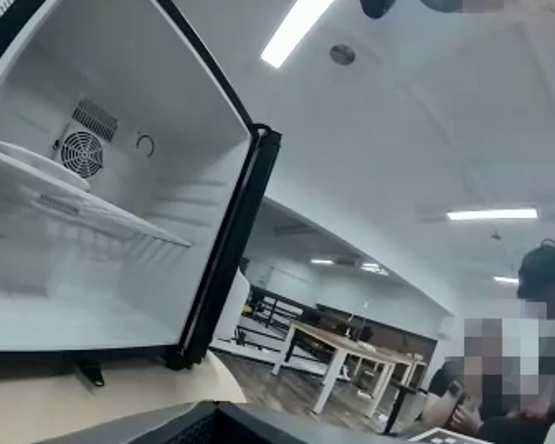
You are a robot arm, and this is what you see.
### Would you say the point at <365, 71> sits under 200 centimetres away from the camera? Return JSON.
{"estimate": false}

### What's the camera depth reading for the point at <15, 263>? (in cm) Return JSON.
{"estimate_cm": 25.4}

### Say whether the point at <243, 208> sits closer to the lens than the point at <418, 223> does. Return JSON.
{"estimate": true}

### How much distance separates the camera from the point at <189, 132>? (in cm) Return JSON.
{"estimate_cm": 49.7}

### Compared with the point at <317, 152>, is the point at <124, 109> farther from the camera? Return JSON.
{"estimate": false}

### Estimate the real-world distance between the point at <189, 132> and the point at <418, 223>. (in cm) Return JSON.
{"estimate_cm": 485.1}

